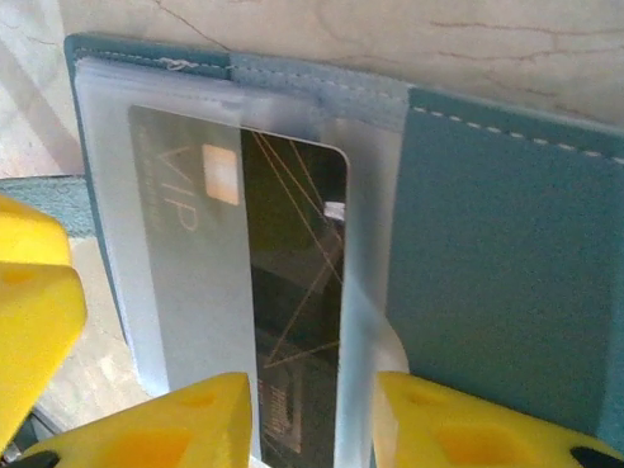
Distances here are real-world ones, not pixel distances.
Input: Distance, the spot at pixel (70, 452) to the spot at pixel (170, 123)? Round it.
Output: 6 cm
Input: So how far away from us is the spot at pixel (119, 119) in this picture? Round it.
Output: 11 cm
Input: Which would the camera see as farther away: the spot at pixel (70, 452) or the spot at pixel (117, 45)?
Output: the spot at pixel (117, 45)
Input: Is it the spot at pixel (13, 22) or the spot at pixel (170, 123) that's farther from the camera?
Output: the spot at pixel (13, 22)
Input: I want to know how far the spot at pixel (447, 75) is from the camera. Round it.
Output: 8 cm
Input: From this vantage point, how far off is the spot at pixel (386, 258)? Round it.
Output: 8 cm
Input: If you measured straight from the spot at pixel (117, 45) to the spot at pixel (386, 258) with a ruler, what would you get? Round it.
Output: 8 cm
